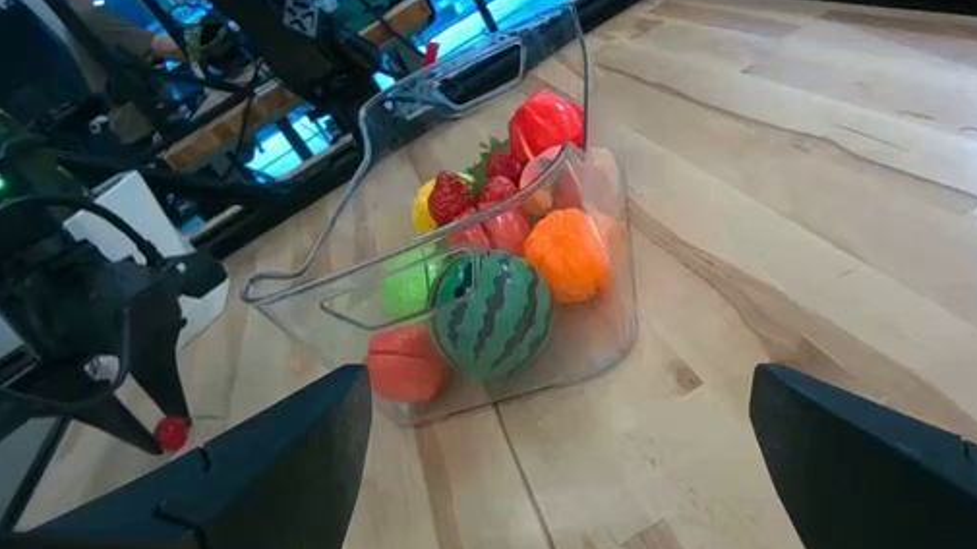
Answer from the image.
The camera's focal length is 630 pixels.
Prompt: left or right for the striped green ball
Response: left

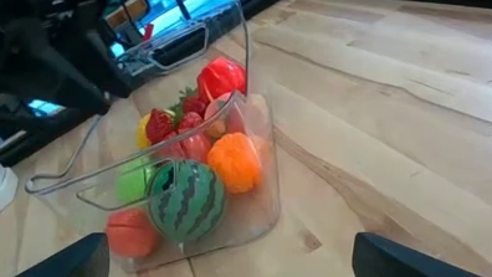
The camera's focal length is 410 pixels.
Prompt: left or right for the striped green ball
Response: left

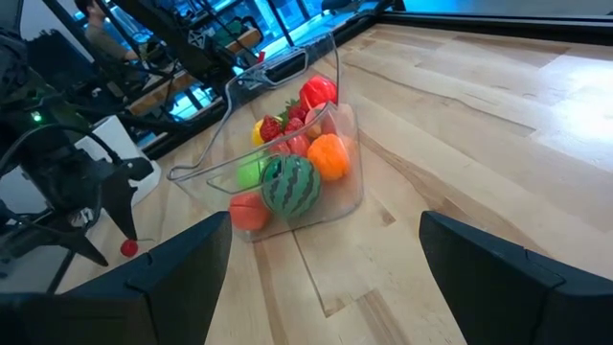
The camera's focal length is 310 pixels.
Prompt: left or right for the striped green ball
Response: left

